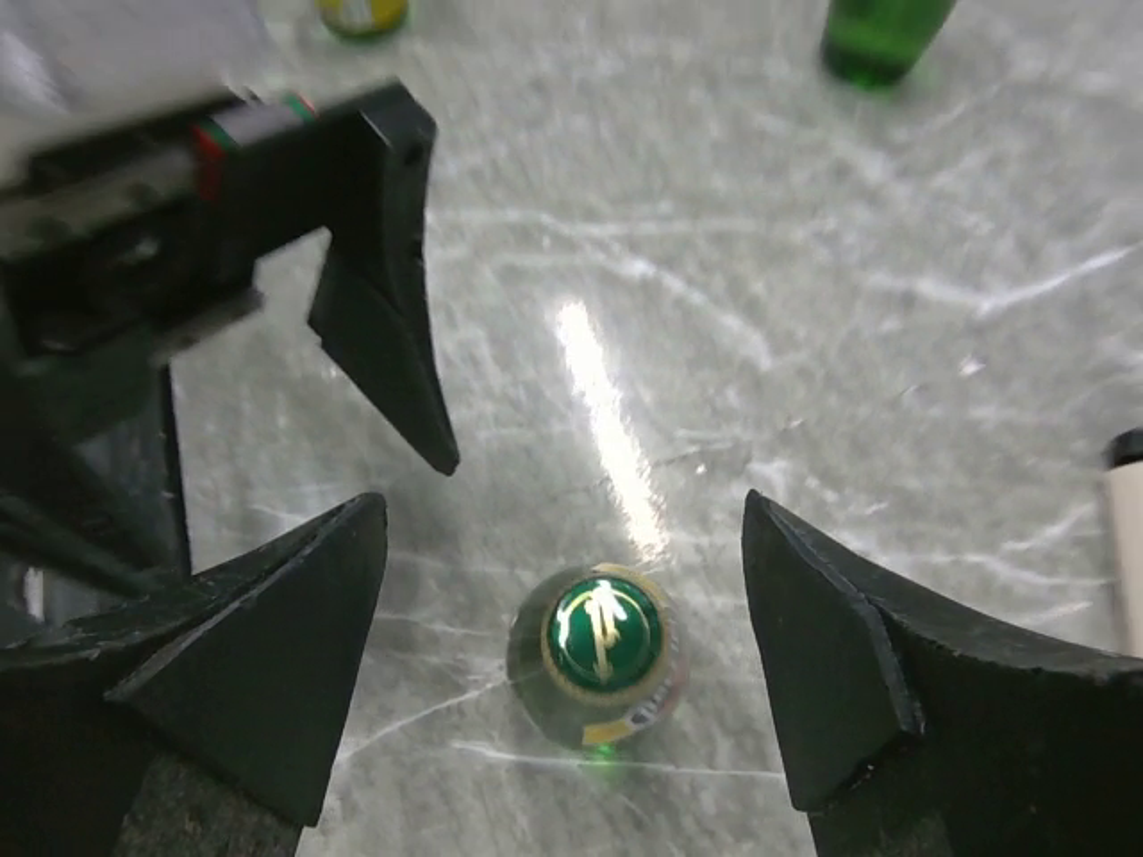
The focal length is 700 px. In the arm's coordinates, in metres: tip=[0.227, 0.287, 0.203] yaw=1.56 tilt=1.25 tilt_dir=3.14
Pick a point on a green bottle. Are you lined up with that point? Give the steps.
Green bottle: pixel (876, 40)
Going straight down, the gripper lands at: (579, 615)
Offset right in the picture ≈ 0.170 m
Offset up in the picture ≈ 0.321 m
Picture right, in the arm's axes = (cos(yaw), sin(yaw)) = (cos(1.56), sin(1.56)) = (0.011, 1.000)
Picture up, in the arm's axes = (-sin(yaw), cos(yaw)) = (-1.000, 0.011)
Move = offset right · picture right + offset up · picture up = 0.170 · (0.011, 1.000) + 0.321 · (-1.000, 0.011) = (-0.319, 0.174) m
New position = tip + move = (0.227, 0.287) + (-0.319, 0.174) = (-0.092, 0.461) m
Distance to move = √((-0.319)² + 0.174²) = 0.363 m
Lined up (within 0.02 m)? 0.363 ≥ 0.02, so no
